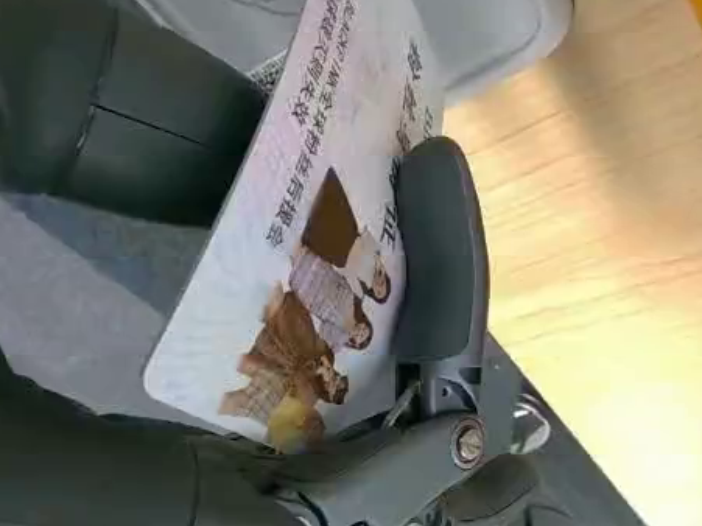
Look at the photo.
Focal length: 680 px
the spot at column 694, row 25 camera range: 0.172 m
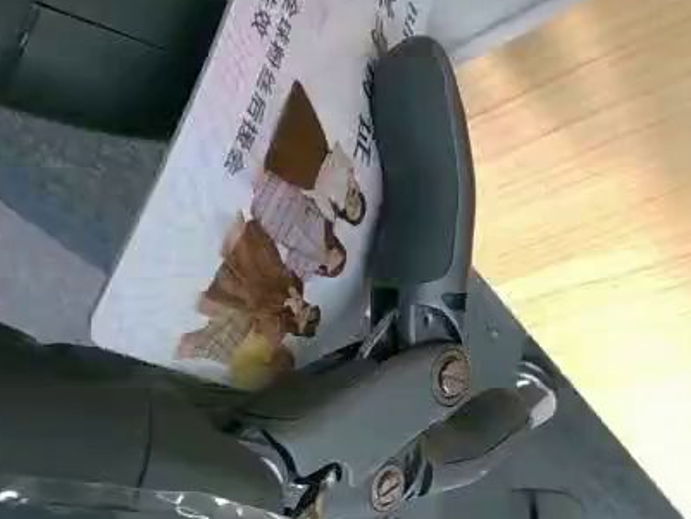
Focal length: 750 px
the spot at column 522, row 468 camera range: 2.000 m
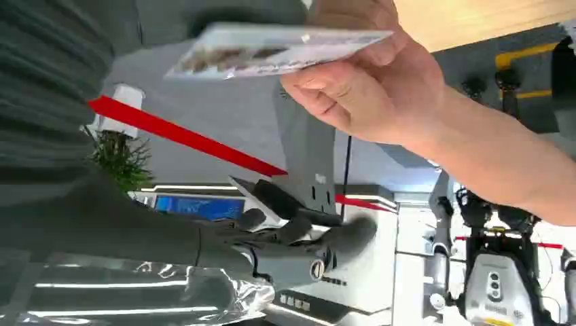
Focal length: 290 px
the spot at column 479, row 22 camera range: 0.410 m
